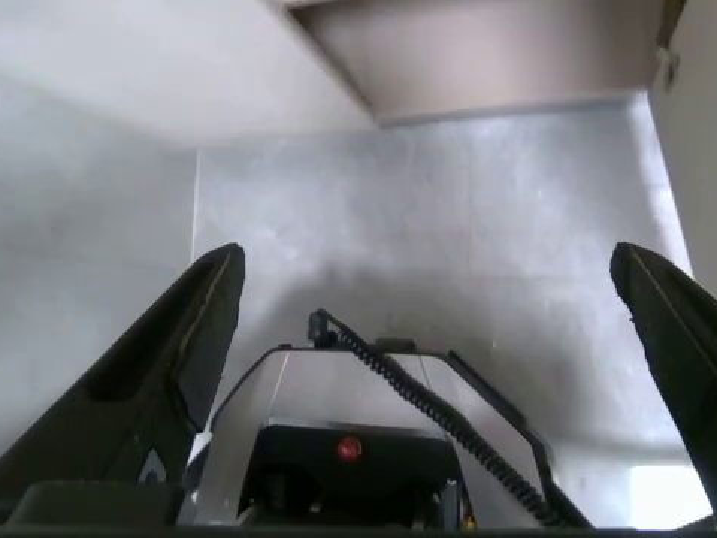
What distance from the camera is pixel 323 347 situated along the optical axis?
2.167ft

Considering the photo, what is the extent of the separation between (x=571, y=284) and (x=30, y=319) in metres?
0.820

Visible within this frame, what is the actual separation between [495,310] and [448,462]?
29.9 cm

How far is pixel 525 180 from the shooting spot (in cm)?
80.2

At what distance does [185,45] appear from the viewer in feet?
1.756

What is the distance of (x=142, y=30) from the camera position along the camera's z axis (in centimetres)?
50.9

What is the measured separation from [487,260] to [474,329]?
4.66 inches

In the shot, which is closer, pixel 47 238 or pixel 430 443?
pixel 430 443

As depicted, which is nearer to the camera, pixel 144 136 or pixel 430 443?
pixel 430 443

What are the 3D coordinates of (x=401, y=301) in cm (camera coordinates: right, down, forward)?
(7.7, 5.7, 86.2)

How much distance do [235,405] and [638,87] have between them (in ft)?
2.212

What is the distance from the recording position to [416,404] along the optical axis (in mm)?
586

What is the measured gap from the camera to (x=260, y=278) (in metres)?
0.970

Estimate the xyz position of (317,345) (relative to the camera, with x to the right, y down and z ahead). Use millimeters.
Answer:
(-54, 104, 670)

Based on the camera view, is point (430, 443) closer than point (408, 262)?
Yes

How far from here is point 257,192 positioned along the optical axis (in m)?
0.989

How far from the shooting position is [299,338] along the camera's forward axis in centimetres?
92.5

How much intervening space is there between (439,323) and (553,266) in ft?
0.691

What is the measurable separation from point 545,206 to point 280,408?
20.52 inches

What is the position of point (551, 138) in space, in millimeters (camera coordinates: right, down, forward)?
(322, -217, 787)

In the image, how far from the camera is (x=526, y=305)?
0.782 meters
